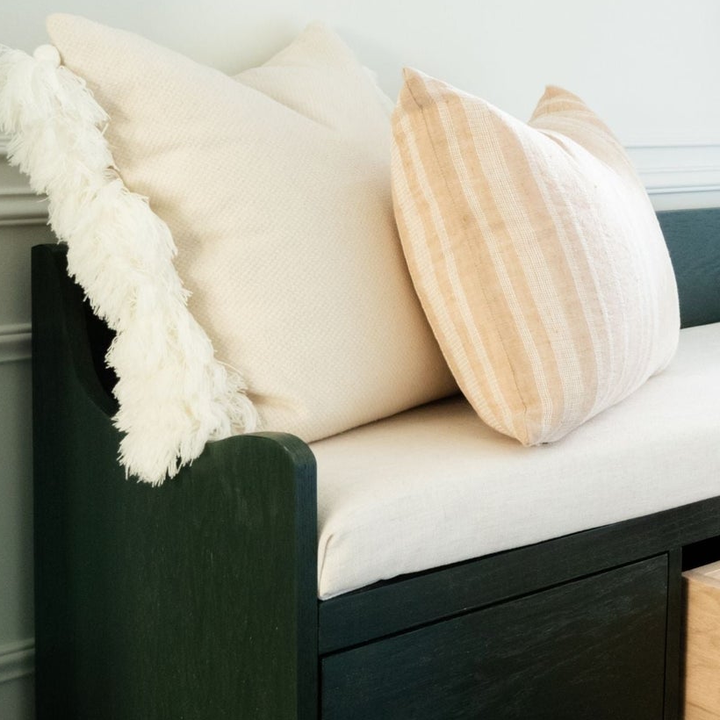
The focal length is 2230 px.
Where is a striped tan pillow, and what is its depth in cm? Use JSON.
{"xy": [530, 256], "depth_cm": 211.3}
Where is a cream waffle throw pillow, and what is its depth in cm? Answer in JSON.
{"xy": [231, 236], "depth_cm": 205.4}
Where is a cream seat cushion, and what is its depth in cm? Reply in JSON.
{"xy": [680, 433], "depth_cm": 223.6}
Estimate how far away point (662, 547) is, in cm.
222.0
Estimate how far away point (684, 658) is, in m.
2.27
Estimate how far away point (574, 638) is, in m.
2.14
